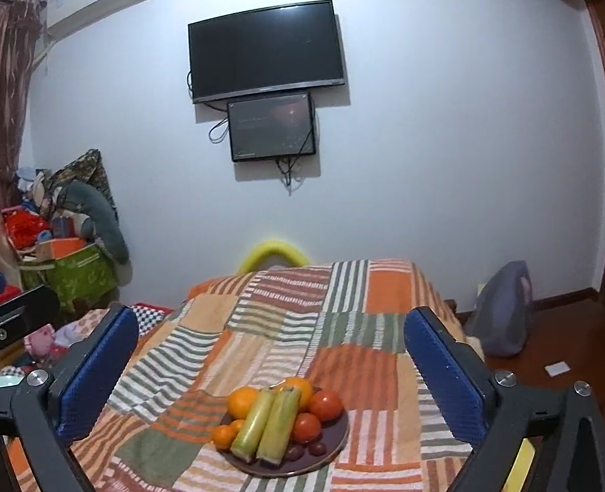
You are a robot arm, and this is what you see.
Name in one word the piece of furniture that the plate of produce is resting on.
Bed
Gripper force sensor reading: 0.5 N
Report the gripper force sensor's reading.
The gripper force sensor reads 0.5 N.
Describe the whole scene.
A bed with a striped patchwork cover stands in a room with pale walls, and a dark plate of fruit and vegetables rests on it. Two black screens hang on the wall above, with a cluttered pile of belongings on the left and a grey bag on the floor to the right. The blue-padded jaws of a gripper reach in from both sides.
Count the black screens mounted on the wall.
Two screens
how far apart the black television @ (265, 50) and the plate @ (330, 448)
I need it in meters.
1.47 metres
